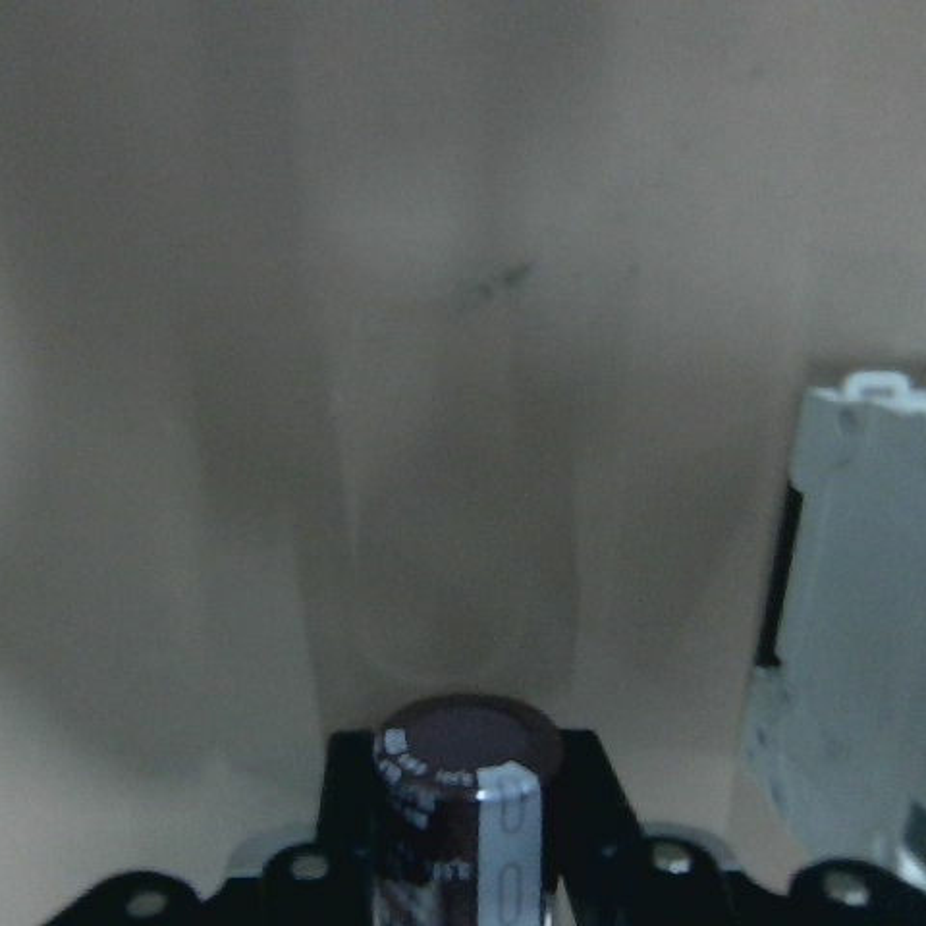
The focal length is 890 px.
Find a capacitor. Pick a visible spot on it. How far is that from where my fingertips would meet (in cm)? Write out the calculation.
Where the fingertips would meet: at (460, 786), depth ≈ 16.0 cm
Capacitor: at (469, 762), depth ≈ 13.2 cm
Ahead = object depth - fingertip depth = 13.2 - 16.0 = -2.8 cm
Right of the fingertips ≈ -0.1 cm
Down from the fingertips ≈ -1.4 cm
Total distance = √(ahead² + right² + down²) = √((-2.8)² + (-0.1)² + (-1.4)²) = 3.1 cm
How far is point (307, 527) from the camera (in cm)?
14.1
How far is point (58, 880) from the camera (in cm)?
15.4
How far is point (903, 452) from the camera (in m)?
0.133
